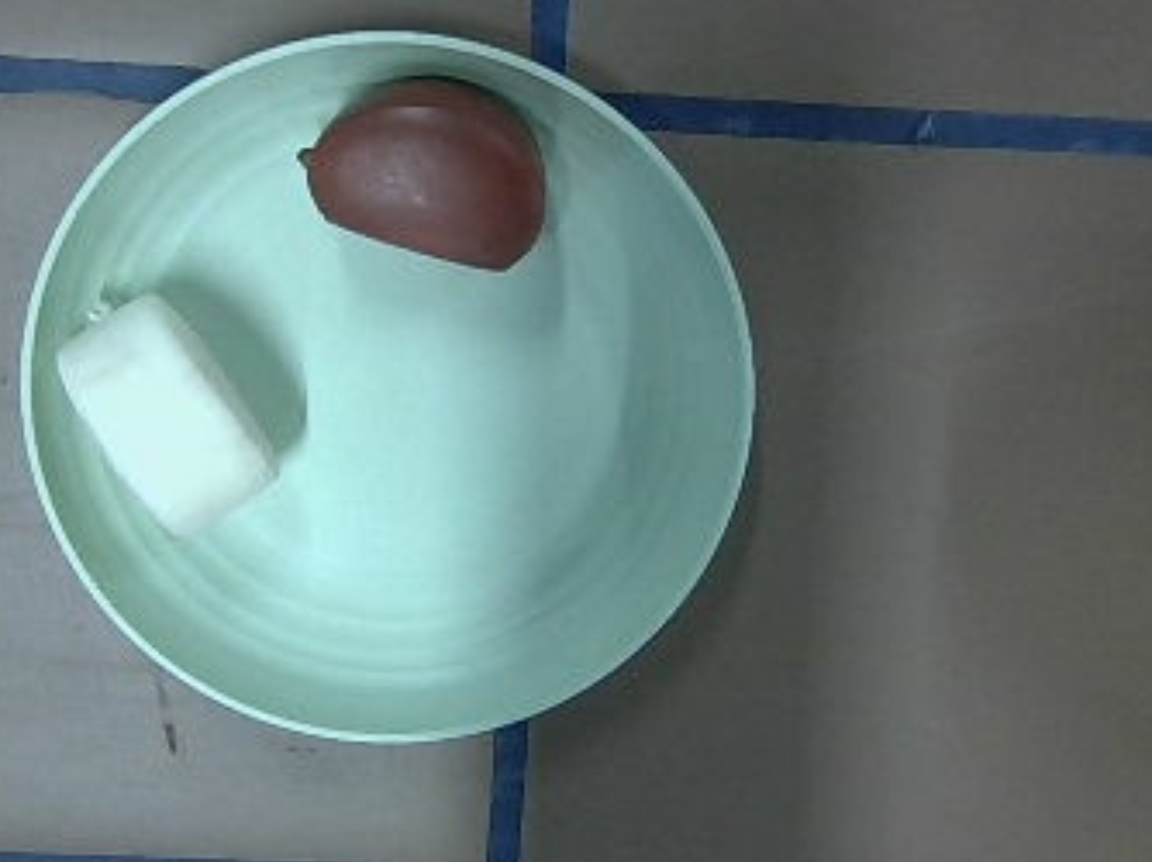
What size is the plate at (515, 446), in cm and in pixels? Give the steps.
Actual size ≈ 19.9 cm
Opposite edges: (22, 386), (753, 386)
Size in the image = 753 - 22 = 731 px
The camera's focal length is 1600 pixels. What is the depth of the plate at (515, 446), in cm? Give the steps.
Depth = focal length · actual size / size in the image = 1600 · 19.9 / 731 = 43.6 cm
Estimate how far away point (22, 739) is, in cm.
48.3
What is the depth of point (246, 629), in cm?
46.5
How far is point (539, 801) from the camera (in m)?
0.491
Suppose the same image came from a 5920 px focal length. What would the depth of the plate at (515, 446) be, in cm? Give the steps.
Depth = focal length · actual size / size in the image = 5920 · 19.9 / 731 = 161.2 cm
